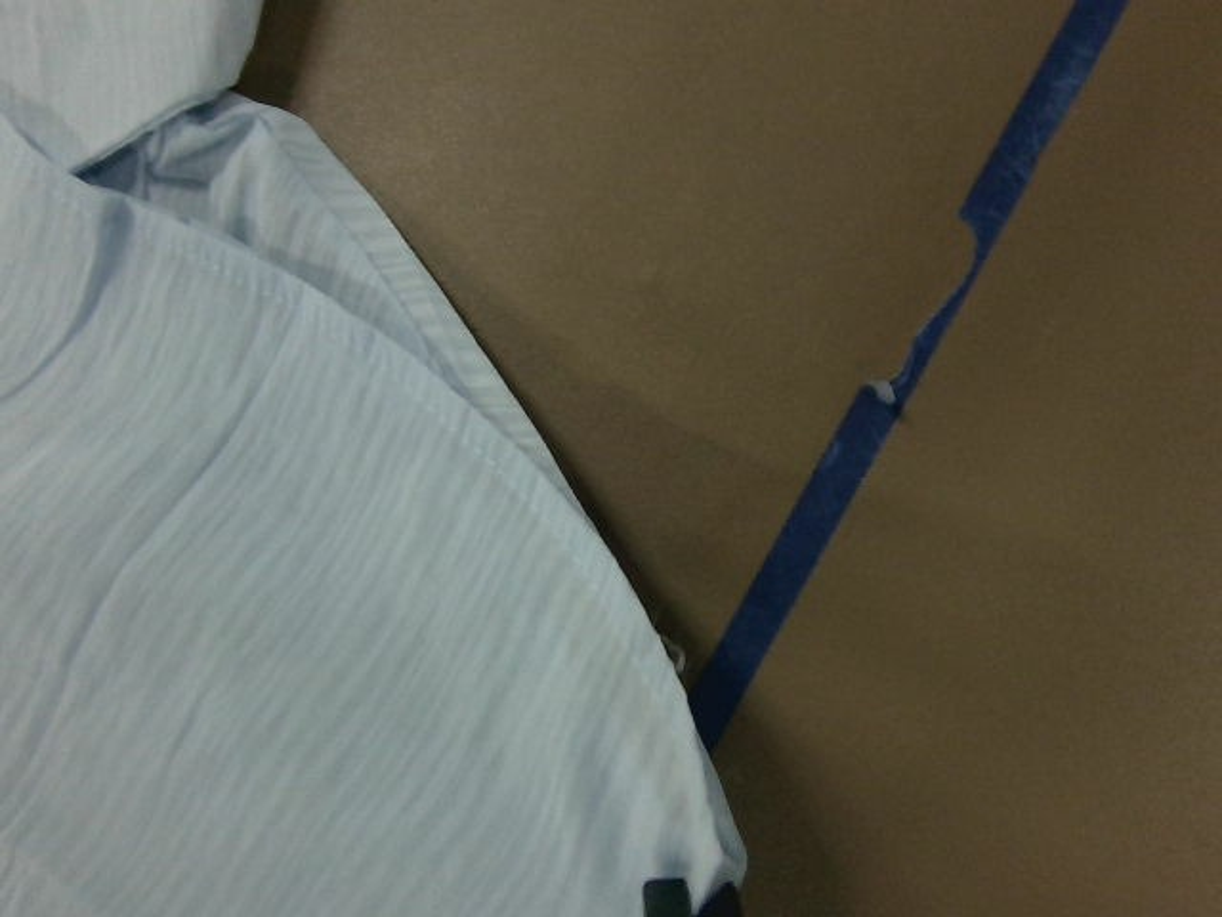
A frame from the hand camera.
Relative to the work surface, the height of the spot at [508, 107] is 0 cm.
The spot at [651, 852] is 2 cm above the work surface.
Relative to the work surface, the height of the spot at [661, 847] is 2 cm.
